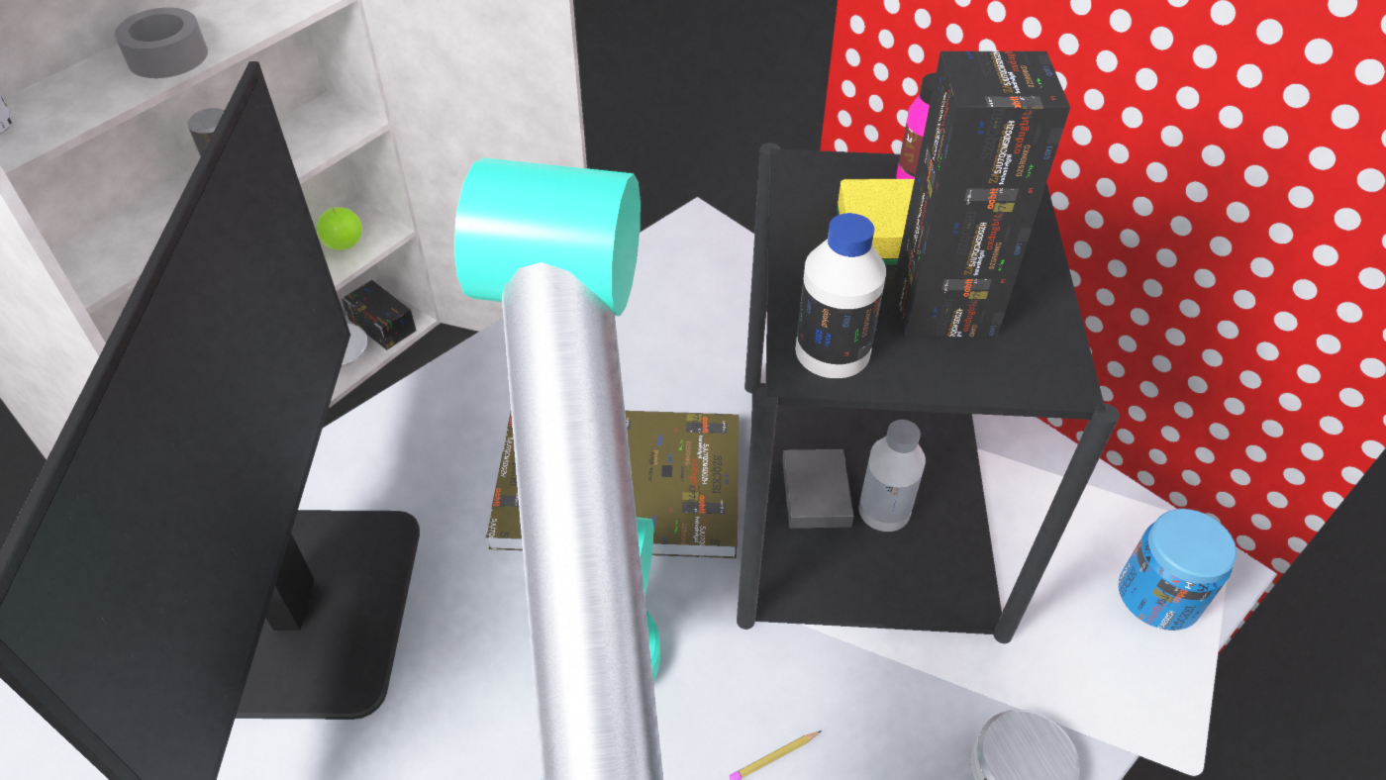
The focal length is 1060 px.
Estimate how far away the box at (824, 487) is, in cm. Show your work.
Real size ~ 6.4 cm
Edge pixels: (786, 492), (848, 485)
Apparent size = sqrt((848 - 786)**2 + (492 - 485)**2) = 62 px
Depth = focal length * real size / apparent size = 1060 * 6.4 / 62 = 109.4 cm
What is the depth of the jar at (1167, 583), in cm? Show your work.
Real size ~ 11.5 cm
Edge pixels: (1142, 621), (1211, 518)
Apparent size = sqrt((1211 - 1142)**2 + (621 - 518)**2) = 124 px
Depth = focal length * real size / apparent size = 1060 * 11.5 / 124 = 98.3 cm
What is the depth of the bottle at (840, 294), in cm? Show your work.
Real size ~ 5.4 cm
Edge pixels: (802, 290), (880, 300)
Apparent size = sqrt((880 - 802)**2 + (300 - 290)**2) = 79 px
Depth = focal length * real size / apparent size = 1060 * 5.4 / 79 = 72.5 cm
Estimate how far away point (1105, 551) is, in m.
1.066
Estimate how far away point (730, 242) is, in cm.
137.2
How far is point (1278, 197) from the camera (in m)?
1.134
